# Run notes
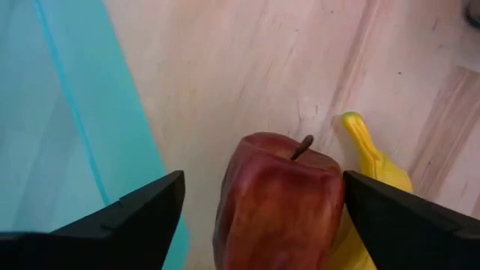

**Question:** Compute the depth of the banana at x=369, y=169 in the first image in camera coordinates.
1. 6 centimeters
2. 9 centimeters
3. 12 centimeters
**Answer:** 3.

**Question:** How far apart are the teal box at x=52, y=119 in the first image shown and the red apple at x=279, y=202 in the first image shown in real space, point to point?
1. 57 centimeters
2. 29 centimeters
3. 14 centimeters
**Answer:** 3.

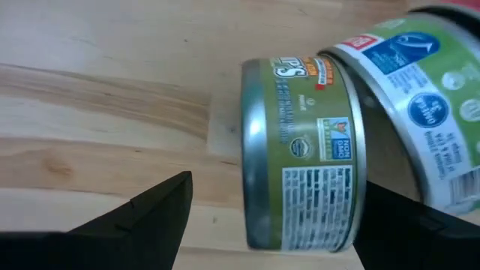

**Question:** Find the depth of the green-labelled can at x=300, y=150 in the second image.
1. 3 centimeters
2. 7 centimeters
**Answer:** 2.

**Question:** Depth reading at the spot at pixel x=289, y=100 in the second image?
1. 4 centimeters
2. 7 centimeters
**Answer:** 2.

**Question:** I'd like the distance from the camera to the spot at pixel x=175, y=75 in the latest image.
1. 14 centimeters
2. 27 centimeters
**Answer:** 1.

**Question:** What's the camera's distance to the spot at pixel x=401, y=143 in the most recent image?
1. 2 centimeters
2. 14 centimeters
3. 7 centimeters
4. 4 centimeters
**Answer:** 3.

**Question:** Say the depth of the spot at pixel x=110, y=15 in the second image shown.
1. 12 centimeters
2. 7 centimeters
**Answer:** 1.

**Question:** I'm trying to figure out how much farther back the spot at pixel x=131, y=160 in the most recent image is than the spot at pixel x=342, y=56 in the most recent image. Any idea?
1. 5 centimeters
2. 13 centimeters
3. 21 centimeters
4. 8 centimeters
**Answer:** 4.

